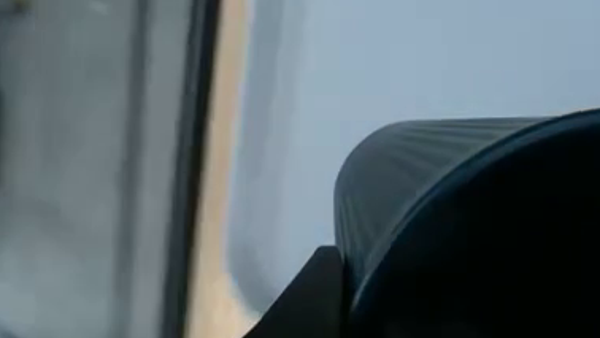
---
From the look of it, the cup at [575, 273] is 0.13 m from the camera.
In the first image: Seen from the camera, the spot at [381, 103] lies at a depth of 0.34 m.
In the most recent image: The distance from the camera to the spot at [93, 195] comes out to 1.84 m.
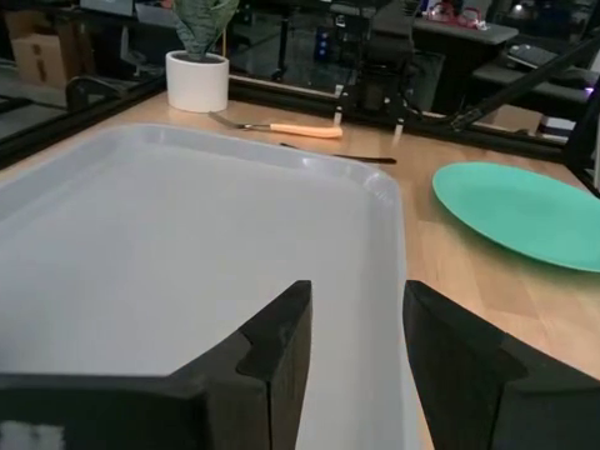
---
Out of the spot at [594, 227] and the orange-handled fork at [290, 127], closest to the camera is the spot at [594, 227].
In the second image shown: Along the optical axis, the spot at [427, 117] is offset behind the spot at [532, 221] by 0.26 m.
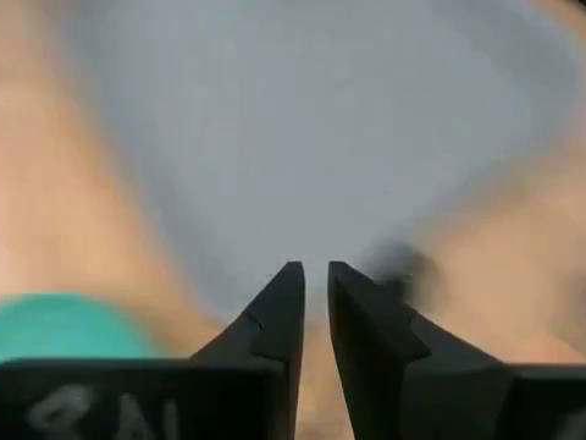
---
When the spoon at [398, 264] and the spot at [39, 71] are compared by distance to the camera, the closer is the spoon at [398, 264].
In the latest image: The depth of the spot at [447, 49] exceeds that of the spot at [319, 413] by 0.08 m.
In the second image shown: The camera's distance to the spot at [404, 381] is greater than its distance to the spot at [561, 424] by 0.19 m.
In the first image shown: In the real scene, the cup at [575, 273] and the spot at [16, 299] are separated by 2.41 m, point to point.
